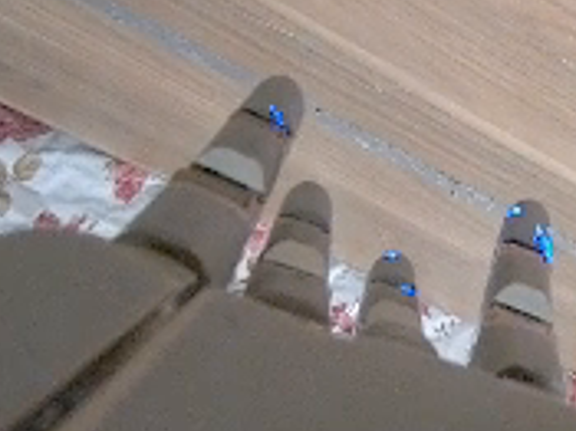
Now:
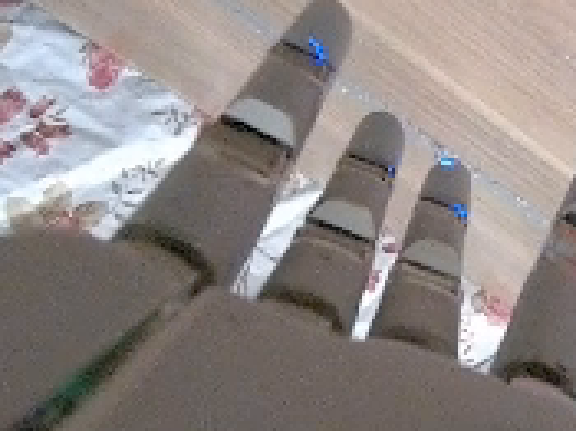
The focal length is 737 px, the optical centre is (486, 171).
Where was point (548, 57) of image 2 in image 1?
[548, 65]
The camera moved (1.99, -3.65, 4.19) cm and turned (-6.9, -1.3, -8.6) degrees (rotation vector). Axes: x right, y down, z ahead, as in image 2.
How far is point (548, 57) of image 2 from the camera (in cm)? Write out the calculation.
Same point in image 1: (548, 65)
Lens distortion: small, but non-square pixels can throw off triangulation
Depth by eye ≈ 26.5 cm
